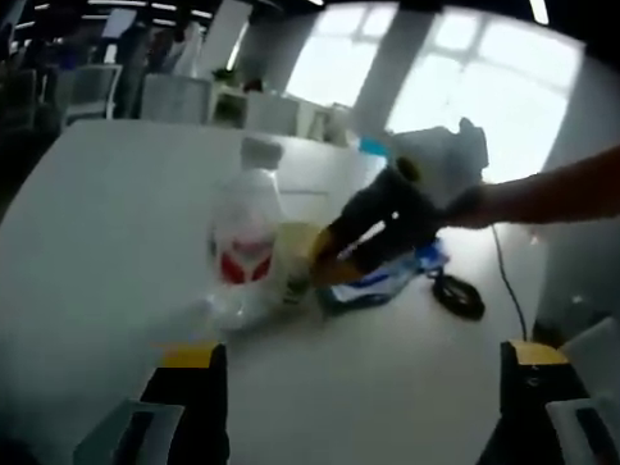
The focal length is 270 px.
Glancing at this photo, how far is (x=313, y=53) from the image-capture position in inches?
142.43

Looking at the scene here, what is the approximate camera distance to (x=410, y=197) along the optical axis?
23.5cm

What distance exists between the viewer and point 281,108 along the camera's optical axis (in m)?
1.70

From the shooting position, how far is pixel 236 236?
0.20 metres

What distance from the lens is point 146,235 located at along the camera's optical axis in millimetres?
324

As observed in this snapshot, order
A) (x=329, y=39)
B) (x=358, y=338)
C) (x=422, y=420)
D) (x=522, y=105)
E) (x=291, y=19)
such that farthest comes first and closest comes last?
(x=291, y=19), (x=329, y=39), (x=522, y=105), (x=358, y=338), (x=422, y=420)

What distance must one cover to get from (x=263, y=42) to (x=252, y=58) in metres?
0.38

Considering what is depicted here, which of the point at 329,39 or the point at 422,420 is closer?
the point at 422,420

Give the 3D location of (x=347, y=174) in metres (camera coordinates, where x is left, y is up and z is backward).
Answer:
(-0.128, 0.200, -0.921)

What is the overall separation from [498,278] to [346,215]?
0.54 metres

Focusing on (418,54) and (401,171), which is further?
(418,54)

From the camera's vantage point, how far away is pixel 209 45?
4114 millimetres

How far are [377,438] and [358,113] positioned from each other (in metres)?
3.43

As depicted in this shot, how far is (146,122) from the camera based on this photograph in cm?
77.9

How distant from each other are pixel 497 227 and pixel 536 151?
1391mm

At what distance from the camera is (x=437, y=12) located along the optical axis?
2144 millimetres

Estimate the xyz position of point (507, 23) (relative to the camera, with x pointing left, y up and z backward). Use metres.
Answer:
(-1.900, 2.204, -1.595)

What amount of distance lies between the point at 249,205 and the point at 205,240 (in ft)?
0.65

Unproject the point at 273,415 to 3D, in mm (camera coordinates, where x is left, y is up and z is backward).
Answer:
(36, -147, -183)

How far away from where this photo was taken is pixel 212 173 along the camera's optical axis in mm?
567

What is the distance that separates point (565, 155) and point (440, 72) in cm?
156.6

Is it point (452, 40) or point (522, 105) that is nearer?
point (522, 105)

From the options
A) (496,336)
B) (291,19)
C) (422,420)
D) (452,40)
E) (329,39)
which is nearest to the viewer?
(422,420)
